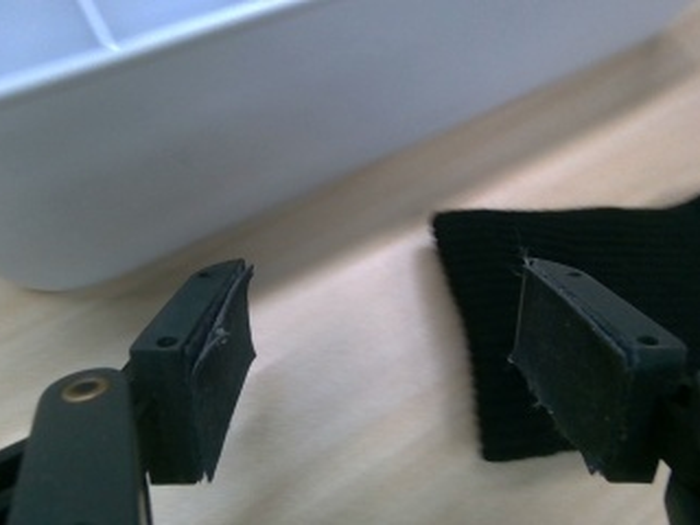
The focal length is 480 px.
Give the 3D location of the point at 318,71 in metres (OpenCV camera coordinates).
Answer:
(-0.007, -0.044, 0.109)

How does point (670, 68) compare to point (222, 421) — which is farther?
point (670, 68)

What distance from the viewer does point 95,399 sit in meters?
0.063

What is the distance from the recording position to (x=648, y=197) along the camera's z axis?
17.9 cm

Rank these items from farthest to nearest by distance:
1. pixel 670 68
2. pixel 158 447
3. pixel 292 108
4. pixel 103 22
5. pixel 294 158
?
pixel 670 68 → pixel 103 22 → pixel 294 158 → pixel 292 108 → pixel 158 447

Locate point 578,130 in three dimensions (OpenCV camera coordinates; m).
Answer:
(0.091, -0.053, 0.191)

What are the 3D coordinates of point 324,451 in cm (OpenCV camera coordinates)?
(-0.7, 5.1, 12.6)

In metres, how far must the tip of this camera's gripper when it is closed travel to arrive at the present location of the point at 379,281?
0.038

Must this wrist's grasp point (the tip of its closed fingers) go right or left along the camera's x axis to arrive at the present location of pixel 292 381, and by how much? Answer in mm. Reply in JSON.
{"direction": "left", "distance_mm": 24}

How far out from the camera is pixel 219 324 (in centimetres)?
8.2

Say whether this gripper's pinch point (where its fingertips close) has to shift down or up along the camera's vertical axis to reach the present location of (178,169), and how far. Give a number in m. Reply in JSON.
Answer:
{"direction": "up", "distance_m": 0.029}

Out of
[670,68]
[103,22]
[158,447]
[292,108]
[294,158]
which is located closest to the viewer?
[158,447]

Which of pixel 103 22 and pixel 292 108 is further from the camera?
pixel 103 22

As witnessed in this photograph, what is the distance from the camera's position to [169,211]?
0.417 ft

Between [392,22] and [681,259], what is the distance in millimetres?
126

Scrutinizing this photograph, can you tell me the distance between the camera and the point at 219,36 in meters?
0.086

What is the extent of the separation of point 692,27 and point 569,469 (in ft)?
0.738

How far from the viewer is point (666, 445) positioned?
6.8 centimetres

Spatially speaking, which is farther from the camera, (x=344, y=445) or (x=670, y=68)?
(x=670, y=68)

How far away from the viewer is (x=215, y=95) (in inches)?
3.88

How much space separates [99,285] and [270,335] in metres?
0.054

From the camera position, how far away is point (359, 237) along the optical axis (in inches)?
6.20

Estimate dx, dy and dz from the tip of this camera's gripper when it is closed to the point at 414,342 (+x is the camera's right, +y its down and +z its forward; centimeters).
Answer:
(1.2, 1.7, 3.0)

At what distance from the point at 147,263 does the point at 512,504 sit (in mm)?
125

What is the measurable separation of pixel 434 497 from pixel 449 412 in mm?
23

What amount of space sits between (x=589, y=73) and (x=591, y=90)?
0.41 inches

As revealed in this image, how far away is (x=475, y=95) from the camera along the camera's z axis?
166 mm
